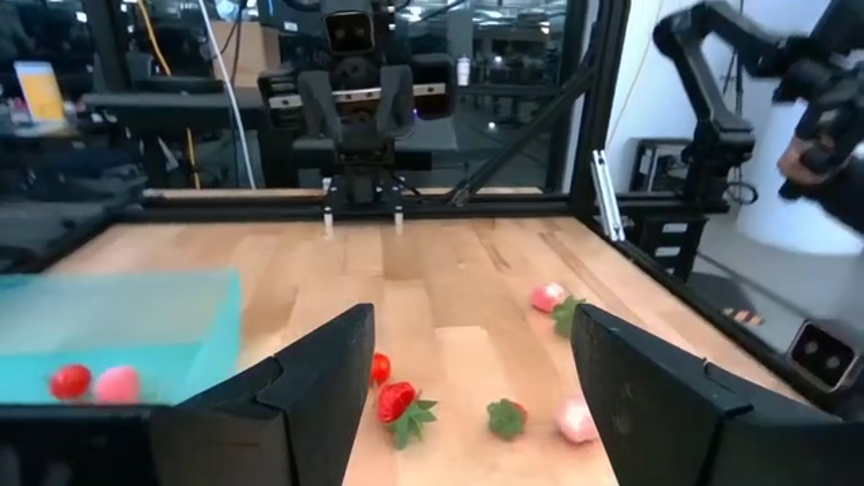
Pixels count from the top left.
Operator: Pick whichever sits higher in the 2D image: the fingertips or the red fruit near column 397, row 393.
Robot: the fingertips
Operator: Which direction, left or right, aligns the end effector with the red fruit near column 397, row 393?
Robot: left
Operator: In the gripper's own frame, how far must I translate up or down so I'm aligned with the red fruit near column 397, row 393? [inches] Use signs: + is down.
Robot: 5.5
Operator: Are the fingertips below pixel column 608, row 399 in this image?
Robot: no
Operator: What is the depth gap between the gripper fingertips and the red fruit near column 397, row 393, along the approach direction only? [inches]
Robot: 5.8
